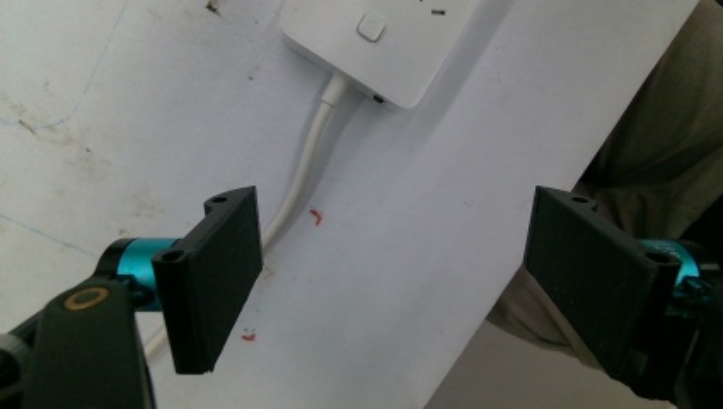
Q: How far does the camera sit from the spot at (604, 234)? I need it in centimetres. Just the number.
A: 7.7
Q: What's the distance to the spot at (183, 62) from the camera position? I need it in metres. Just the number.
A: 0.213
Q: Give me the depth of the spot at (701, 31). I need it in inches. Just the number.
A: 14.6
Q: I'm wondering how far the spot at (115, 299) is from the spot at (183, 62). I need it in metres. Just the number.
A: 0.189
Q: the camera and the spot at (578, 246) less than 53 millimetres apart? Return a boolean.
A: false
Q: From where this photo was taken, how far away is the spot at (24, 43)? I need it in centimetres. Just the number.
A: 20.2
